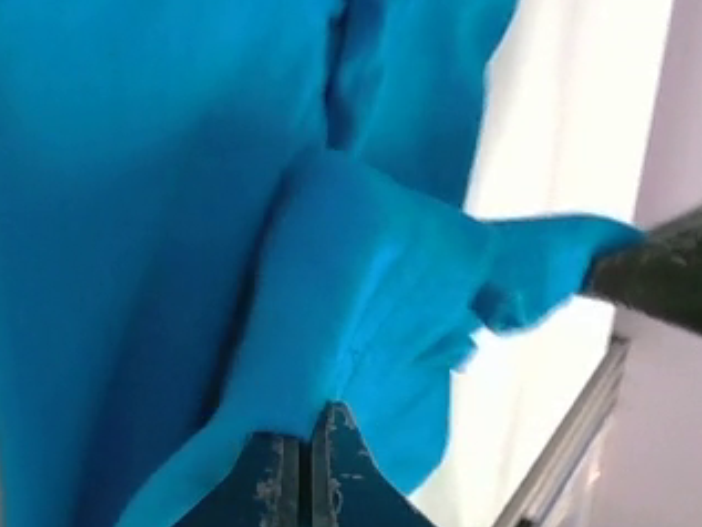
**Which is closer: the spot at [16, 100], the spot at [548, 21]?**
Looking at the spot at [16, 100] and the spot at [548, 21], what sits nearer the lens is the spot at [16, 100].

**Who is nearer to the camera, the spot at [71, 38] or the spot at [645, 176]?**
Between the spot at [645, 176] and the spot at [71, 38], the nearer to the camera turns out to be the spot at [71, 38].

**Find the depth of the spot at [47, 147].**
The range from the camera to the spot at [47, 147] is 0.162 m.

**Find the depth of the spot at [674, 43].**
The camera is separated from the spot at [674, 43] by 0.621 m.

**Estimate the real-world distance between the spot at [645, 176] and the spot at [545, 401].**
The segment joining the spot at [645, 176] and the spot at [545, 401] has a length of 0.203 m.

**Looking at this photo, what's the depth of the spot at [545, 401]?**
The spot at [545, 401] appears at a camera distance of 0.601 m.

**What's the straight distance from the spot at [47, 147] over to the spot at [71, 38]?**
As the crow flies, the spot at [47, 147] to the spot at [71, 38] is 0.020 m.

